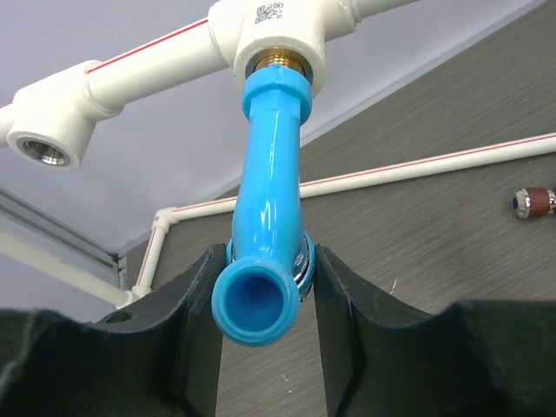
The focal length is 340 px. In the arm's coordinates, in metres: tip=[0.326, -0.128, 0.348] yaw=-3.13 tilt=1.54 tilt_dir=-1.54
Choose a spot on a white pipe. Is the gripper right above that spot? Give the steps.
White pipe: pixel (184, 56)
Going straight down, the gripper lands at: (388, 386)
Error right in the image ~ -0.023 m
Error up in the image ~ 0.088 m
Image right, in the arm's axes = (cos(yaw), sin(yaw)) = (cos(-3.13), sin(-3.13)) = (-1.000, -0.012)
Image up, in the arm's axes = (-sin(yaw), cos(yaw)) = (0.012, -1.000)
Move = error right * image right + error up * image up = -0.023 * (-1.000, -0.012) + 0.088 * (0.012, -1.000) = (0.024, -0.088) m
Target = tip + move = (0.326, -0.128) + (0.024, -0.088) = (0.350, -0.216) m
Distance to move = sqrt(0.024**2 + (-0.088)**2) = 0.091 m
Lined up (within 0.02 m)? 0.091 >= 0.02, so no
